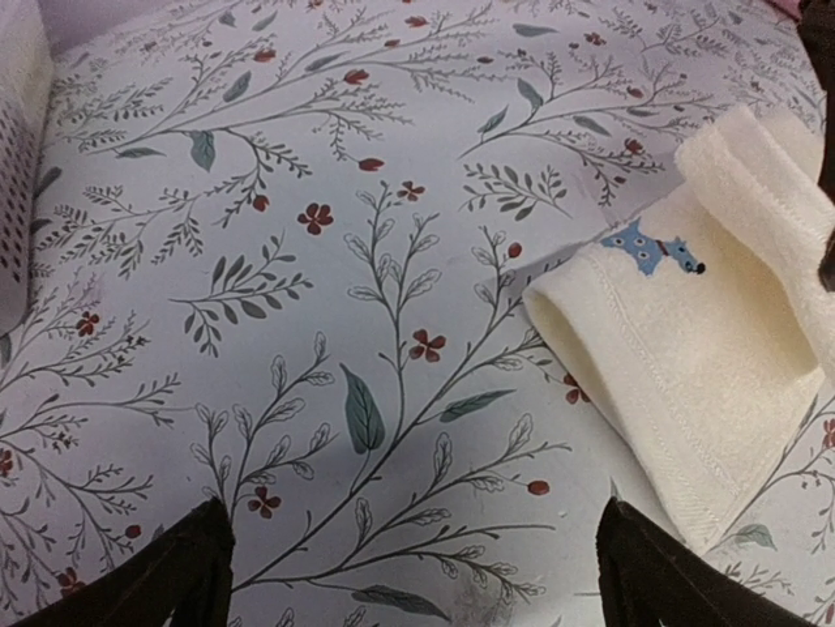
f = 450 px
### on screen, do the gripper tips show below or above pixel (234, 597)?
above

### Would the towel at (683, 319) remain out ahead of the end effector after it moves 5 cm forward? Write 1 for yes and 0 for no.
1

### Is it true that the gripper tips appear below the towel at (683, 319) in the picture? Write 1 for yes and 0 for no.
1

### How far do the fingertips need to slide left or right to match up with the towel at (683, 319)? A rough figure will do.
right: 11 cm

